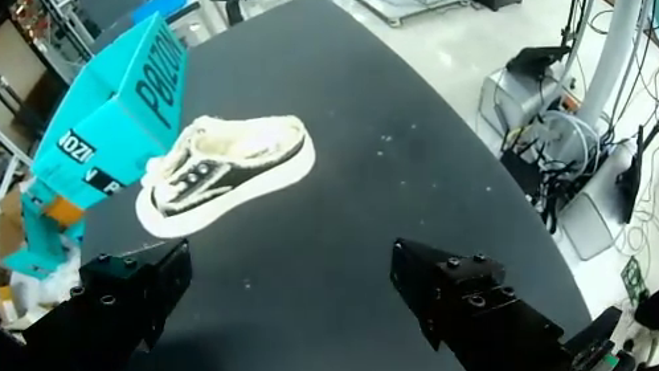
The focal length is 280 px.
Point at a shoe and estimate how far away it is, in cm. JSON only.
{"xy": [221, 164], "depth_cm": 28.7}
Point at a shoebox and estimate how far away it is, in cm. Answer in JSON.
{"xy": [118, 115], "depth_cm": 35.5}
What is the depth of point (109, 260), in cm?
7.0
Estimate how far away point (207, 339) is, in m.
0.252
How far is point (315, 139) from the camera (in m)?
0.374
